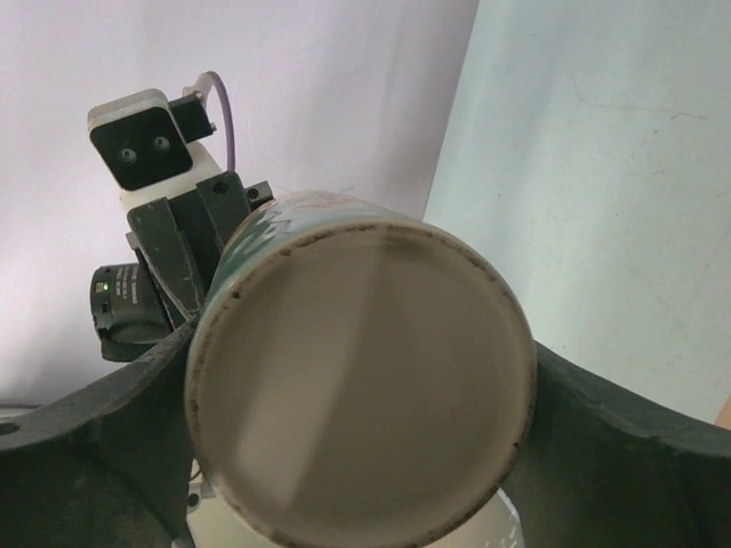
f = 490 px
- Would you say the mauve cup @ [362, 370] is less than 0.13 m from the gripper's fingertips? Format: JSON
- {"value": true}
